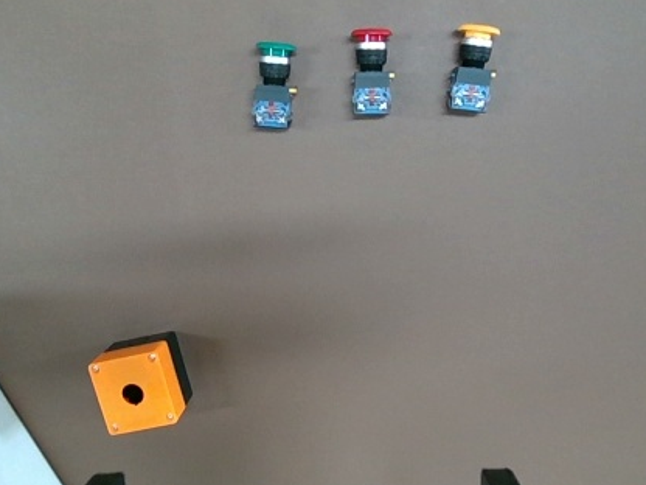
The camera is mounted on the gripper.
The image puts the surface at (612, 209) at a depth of 23.7in.
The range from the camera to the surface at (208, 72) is 23.4in.
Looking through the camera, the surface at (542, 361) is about 25.0in away.
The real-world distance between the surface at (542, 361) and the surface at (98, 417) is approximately 19.4in.
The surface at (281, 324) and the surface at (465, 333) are 7.7in apart.
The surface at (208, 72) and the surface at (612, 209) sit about 16.8in from each other.
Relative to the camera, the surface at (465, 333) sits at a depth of 24.9in.
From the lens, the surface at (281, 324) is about 25.2in away.
